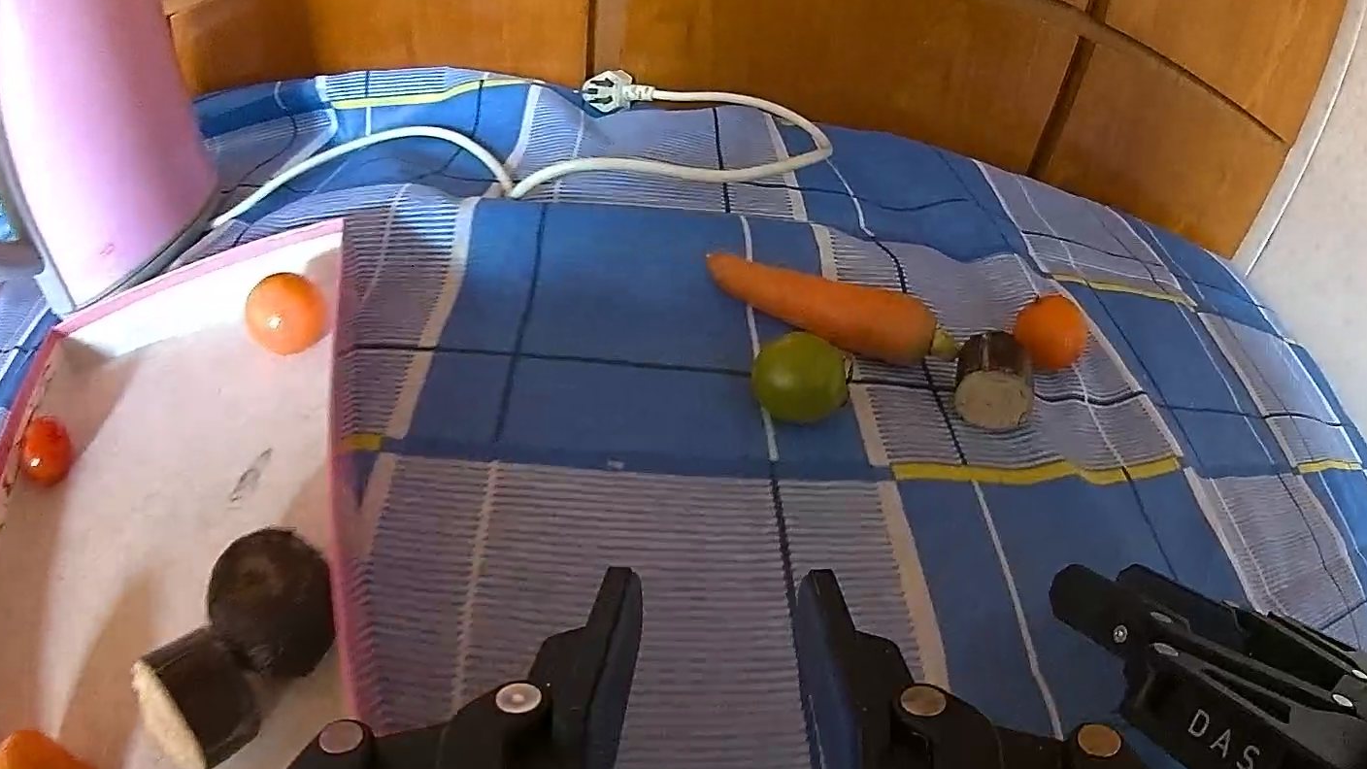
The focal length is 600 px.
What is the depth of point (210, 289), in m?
0.193
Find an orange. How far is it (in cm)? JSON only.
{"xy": [1052, 327], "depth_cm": 24.9}
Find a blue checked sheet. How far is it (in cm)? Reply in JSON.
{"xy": [546, 411], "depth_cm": 20.6}
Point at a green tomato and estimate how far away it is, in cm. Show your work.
Location: (799, 371)
Edges: (751, 375), (847, 379)
Apparent span = sqrt((847 - 751)^2 + (379 - 375)^2) = 96 px
Real span ≈ 3.5 cm
Depth = focal length * real span / apparent span = 600 * 3.5 / 96 = 21.9 cm
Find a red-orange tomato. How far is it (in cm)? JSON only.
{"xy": [286, 310], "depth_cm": 18.2}
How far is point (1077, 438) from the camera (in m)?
0.241
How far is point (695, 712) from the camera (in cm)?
14.5
